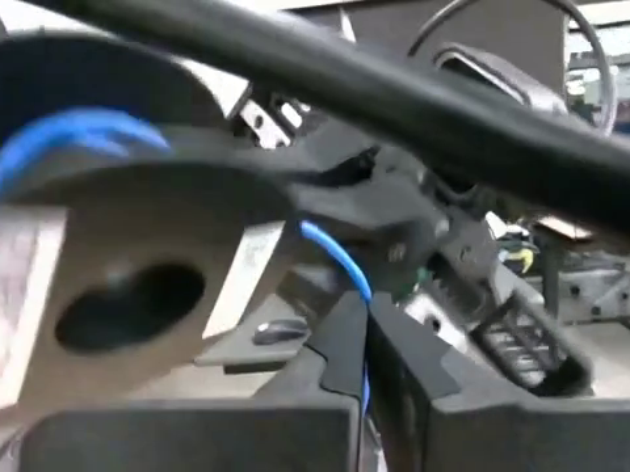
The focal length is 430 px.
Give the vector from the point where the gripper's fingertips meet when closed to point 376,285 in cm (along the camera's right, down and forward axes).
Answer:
(0.7, -0.3, 2.8)

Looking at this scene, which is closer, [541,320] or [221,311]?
[221,311]

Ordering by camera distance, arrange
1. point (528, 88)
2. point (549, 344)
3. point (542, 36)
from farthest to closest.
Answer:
point (542, 36)
point (528, 88)
point (549, 344)

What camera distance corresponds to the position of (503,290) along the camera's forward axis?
0.449 ft

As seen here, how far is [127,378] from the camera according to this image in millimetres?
92

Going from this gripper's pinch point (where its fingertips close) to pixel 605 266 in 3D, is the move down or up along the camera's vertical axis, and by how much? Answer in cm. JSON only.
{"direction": "down", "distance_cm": 21.7}

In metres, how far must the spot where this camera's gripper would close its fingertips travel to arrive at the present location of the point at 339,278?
0.037

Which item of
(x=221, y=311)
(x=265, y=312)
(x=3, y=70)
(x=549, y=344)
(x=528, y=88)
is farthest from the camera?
(x=265, y=312)

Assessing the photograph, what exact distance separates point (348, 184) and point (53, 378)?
3.78 inches

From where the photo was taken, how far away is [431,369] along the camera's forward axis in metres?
0.065

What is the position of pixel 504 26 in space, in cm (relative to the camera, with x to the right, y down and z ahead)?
(142.4, -157.2, 311.1)

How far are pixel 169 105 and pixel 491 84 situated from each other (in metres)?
0.116

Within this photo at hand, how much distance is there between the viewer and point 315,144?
143mm

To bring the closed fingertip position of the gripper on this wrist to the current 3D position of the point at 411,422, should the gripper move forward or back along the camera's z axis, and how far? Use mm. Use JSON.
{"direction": "back", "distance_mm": 45}

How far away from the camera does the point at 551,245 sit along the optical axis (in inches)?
87.51

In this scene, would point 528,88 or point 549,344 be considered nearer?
point 549,344

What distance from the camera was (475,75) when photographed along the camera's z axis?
0.503 ft

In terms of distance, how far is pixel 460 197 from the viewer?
0.512 feet

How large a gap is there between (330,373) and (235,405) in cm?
3.1

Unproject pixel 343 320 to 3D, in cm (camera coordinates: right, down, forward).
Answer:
(0.6, 1.7, 8.4)

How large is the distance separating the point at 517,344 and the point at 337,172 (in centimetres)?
7.9

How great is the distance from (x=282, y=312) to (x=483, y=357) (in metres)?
1.023

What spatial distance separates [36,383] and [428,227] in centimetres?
10.6

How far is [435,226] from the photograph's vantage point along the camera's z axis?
0.131 metres

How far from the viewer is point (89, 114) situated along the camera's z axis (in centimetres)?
7.6

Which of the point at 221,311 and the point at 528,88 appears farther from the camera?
the point at 528,88

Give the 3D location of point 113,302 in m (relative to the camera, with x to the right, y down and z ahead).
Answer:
(-0.038, 0.012, 0.080)
